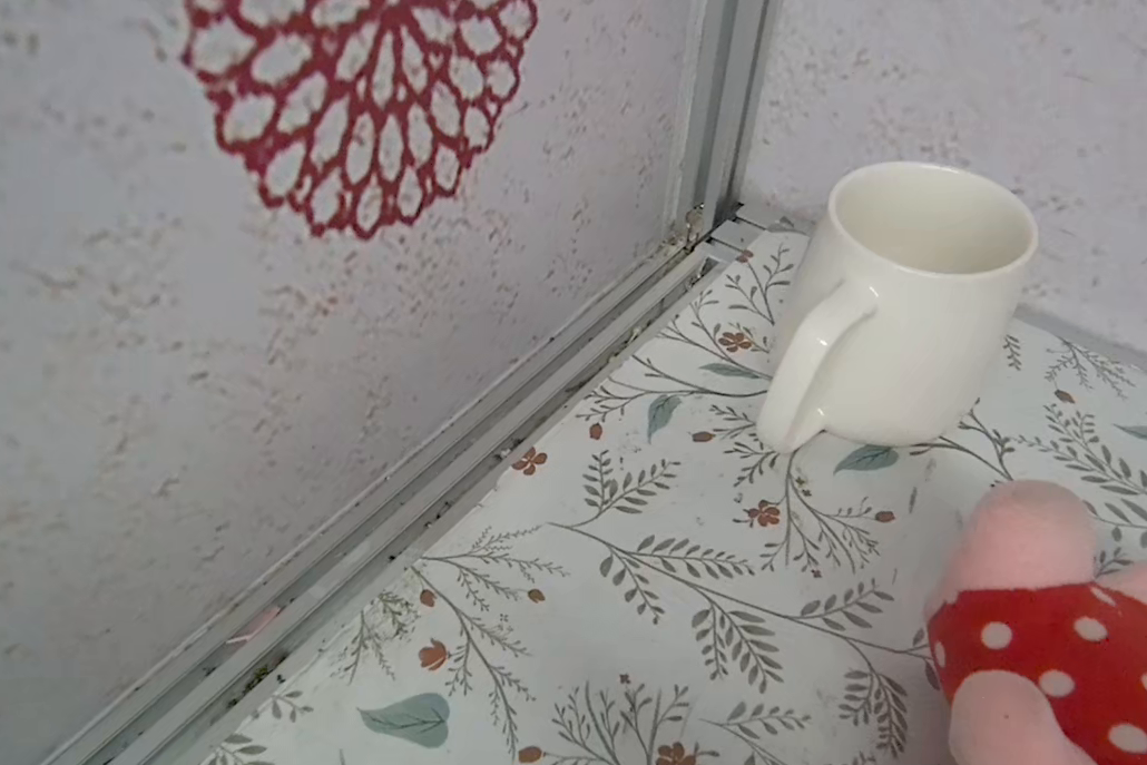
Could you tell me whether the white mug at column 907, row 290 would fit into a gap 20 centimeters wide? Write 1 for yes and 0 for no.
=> 1
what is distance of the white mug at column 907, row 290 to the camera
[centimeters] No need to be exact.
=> 28 centimeters
